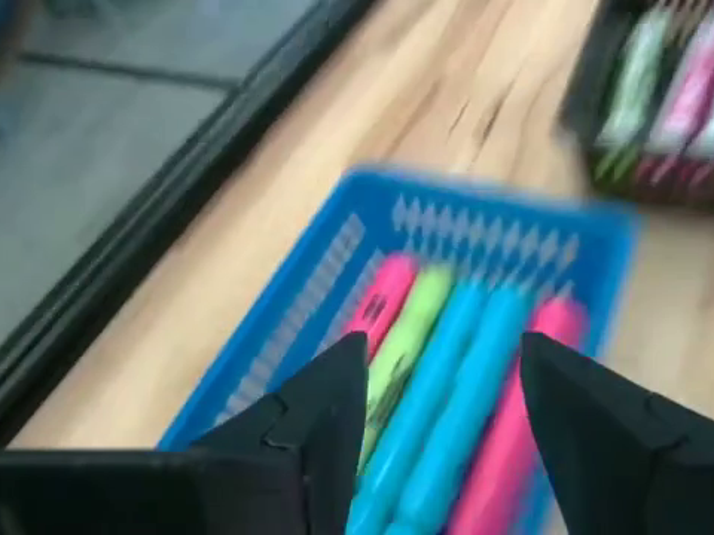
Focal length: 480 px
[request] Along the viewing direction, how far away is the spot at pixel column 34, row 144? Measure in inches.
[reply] Around 85.3 inches.
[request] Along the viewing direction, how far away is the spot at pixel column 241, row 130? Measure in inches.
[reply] Around 12.7 inches.
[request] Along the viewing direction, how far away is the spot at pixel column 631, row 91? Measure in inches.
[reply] Around 8.9 inches.
